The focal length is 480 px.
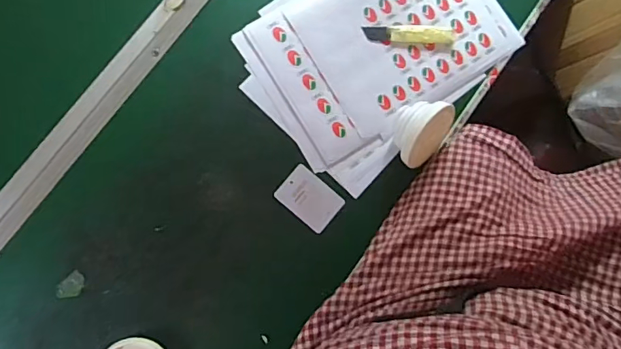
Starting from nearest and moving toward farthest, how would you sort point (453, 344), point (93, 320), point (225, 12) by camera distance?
point (453, 344)
point (93, 320)
point (225, 12)

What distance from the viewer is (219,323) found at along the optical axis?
0.532m

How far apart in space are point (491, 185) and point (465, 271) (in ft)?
0.353

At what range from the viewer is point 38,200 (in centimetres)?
52.0

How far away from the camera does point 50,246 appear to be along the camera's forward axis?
1.688ft

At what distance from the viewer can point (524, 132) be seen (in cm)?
106.6

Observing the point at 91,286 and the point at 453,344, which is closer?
the point at 453,344

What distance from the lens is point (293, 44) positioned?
0.563 m

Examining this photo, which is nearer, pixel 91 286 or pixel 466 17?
pixel 91 286

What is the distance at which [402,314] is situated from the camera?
0.490 m

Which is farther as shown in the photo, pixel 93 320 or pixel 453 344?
pixel 93 320

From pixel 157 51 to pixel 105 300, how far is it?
279 mm

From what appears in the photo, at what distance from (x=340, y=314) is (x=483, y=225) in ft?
0.593

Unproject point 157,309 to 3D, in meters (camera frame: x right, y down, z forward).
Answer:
(-0.166, 0.147, 0.523)

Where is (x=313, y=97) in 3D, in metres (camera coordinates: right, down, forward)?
(0.003, -0.090, 0.563)

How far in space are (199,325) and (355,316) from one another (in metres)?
0.172

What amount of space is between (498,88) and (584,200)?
577mm

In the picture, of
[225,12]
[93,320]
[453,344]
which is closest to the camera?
[453,344]

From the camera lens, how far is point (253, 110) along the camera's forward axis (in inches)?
21.88

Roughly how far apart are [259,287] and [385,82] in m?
0.281

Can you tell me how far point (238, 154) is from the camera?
548 mm

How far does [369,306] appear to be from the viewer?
0.502 meters

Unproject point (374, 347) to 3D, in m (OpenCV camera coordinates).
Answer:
(0.049, 0.132, 0.368)
